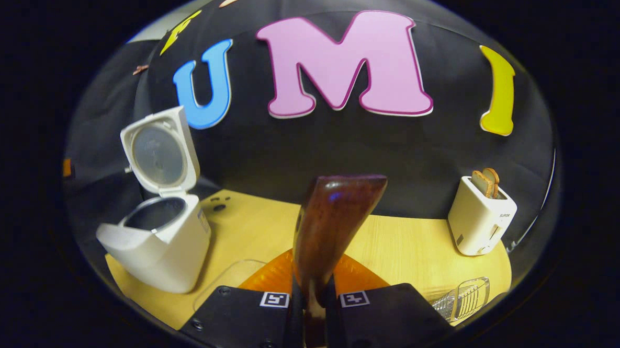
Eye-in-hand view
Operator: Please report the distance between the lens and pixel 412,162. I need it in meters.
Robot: Approximately 0.350 m.
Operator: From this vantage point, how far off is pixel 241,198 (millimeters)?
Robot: Looks like 642 mm.
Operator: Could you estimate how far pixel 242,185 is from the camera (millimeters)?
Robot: I'd estimate 600 mm.
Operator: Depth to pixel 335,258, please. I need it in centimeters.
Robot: I'd estimate 6.6 cm.
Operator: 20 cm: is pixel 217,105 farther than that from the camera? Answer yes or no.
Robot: yes
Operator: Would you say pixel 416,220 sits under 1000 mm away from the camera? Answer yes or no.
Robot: yes
